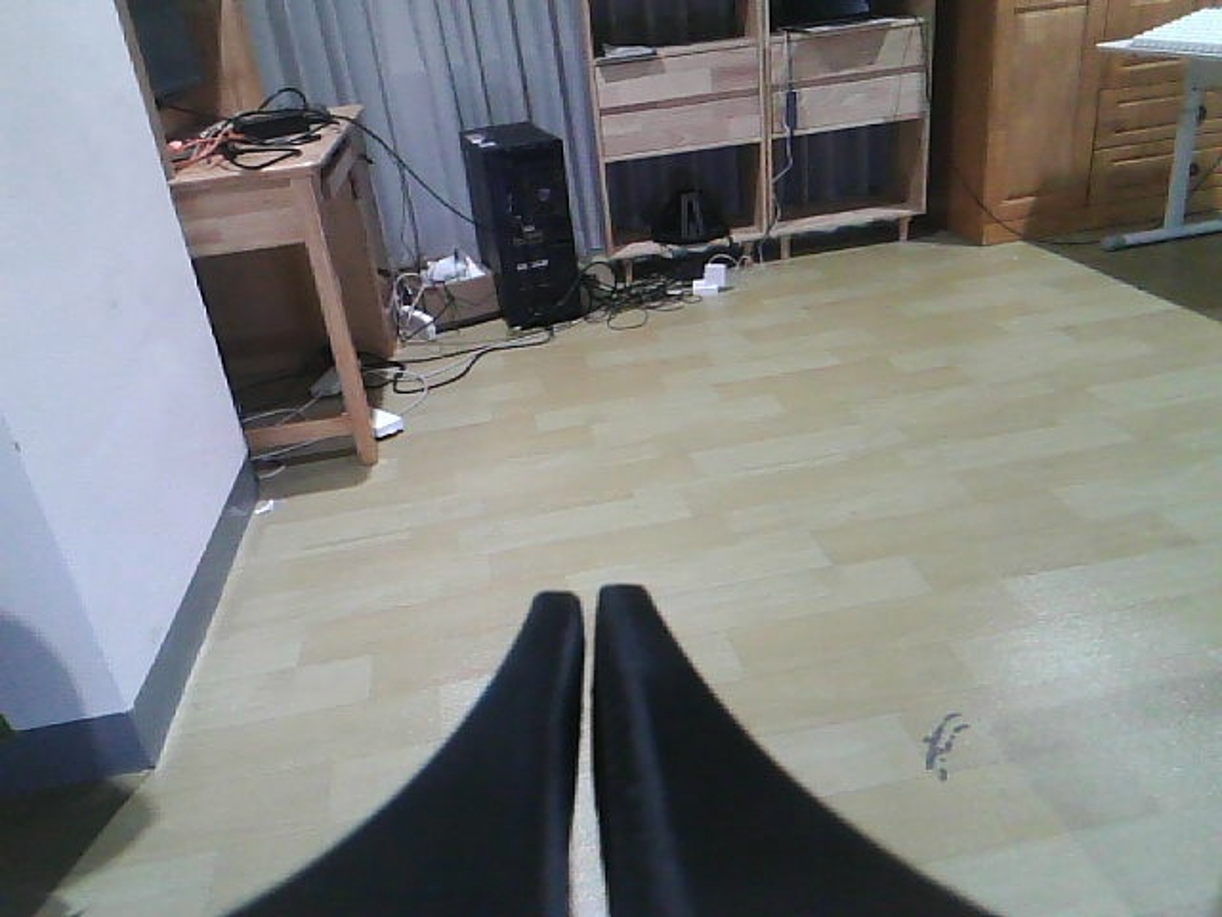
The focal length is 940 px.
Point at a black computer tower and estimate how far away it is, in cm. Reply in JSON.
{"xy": [516, 161], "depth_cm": 288.0}
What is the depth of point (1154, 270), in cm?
293.9
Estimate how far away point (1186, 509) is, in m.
1.75
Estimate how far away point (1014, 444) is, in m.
2.04
